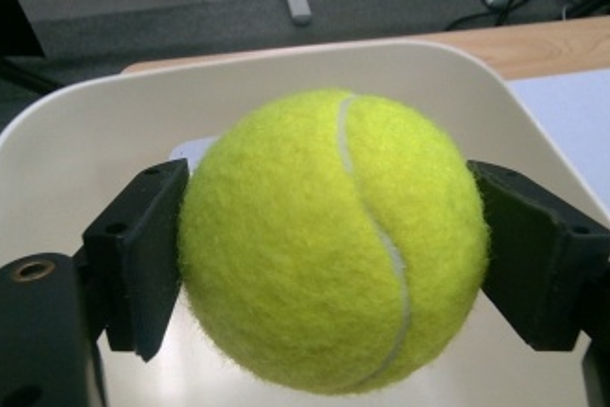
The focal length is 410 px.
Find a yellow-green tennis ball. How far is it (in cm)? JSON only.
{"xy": [333, 231], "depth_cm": 7.5}
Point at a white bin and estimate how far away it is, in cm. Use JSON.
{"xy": [497, 394], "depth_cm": 19.1}
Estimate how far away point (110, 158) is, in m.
0.167
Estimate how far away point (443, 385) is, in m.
0.226
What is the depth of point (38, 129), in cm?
14.0
